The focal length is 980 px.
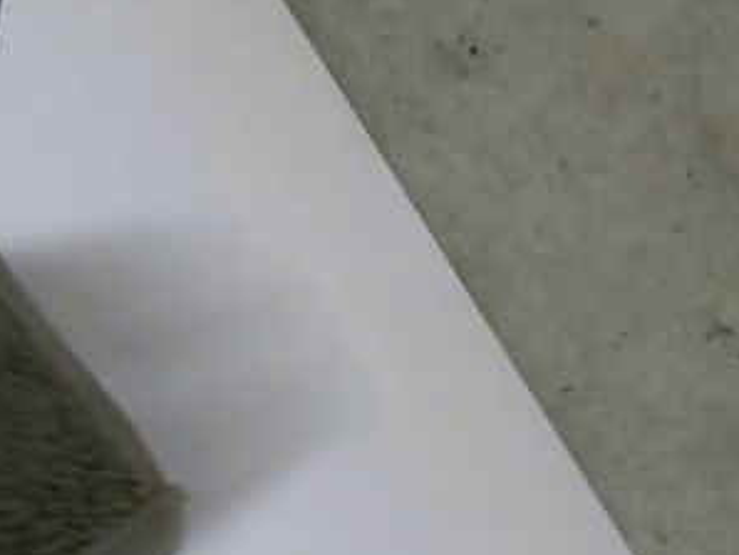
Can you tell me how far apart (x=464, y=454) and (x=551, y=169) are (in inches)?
6.45

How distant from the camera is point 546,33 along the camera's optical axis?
0.52m

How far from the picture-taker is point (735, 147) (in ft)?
1.63

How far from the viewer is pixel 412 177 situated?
0.56m

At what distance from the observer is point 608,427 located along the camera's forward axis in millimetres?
545

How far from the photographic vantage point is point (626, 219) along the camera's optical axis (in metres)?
0.52

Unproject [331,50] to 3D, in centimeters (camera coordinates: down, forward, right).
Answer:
(-13.3, 56.9, -2.2)

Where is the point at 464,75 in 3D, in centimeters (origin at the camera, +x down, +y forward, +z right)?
(-11.4, 54.3, 5.4)

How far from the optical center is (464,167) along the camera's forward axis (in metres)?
0.55

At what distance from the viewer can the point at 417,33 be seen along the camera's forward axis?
54.9 centimetres

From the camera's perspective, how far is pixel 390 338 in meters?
0.48

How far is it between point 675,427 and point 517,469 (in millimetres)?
96

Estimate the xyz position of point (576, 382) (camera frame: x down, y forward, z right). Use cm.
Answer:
(5.9, 54.8, 11.6)

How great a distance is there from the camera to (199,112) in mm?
452
